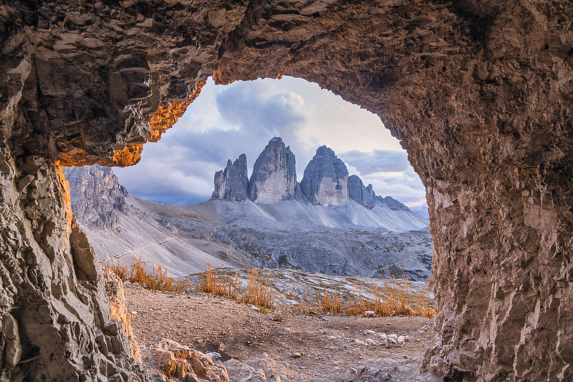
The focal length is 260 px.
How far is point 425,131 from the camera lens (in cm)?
253

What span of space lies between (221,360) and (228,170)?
56.9m

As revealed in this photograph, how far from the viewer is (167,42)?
1.63 meters

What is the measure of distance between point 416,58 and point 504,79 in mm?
652

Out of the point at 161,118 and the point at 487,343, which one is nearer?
the point at 487,343

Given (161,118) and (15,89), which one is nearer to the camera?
(15,89)

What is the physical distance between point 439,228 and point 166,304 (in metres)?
4.68

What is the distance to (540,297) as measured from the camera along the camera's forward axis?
1.75 meters

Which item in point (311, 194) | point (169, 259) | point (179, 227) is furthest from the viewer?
point (311, 194)

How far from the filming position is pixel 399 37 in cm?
207

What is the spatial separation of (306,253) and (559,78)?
78.0ft

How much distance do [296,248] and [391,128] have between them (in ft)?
75.4

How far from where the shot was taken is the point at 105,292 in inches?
86.5

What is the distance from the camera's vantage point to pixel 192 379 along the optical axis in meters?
2.29

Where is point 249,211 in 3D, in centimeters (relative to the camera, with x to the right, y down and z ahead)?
(-753, 411, 5250)

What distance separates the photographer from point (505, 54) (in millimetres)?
1777

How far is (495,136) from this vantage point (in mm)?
1922

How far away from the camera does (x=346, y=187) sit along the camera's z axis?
68.8 m

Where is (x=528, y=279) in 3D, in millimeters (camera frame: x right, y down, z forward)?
(1714, 626, 1827)

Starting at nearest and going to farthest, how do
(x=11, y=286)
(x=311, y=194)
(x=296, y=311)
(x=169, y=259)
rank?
(x=11, y=286)
(x=296, y=311)
(x=169, y=259)
(x=311, y=194)

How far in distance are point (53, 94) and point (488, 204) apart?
3190 mm

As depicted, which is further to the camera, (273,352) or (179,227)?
(179,227)

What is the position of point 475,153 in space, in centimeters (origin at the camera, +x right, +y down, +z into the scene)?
(157, -31, 213)
